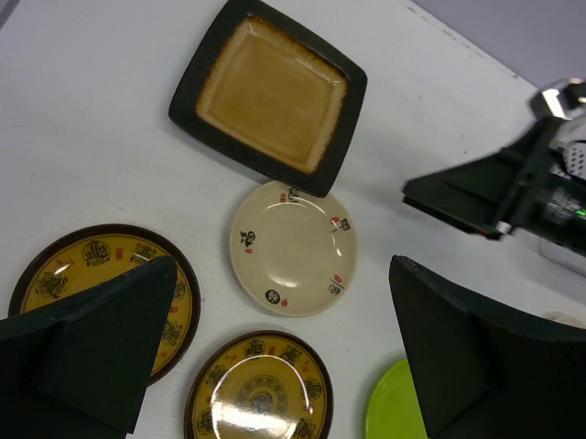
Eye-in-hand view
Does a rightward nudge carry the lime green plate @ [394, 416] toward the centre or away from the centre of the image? Away from the centre.
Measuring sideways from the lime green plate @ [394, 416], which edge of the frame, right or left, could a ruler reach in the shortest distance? Right.
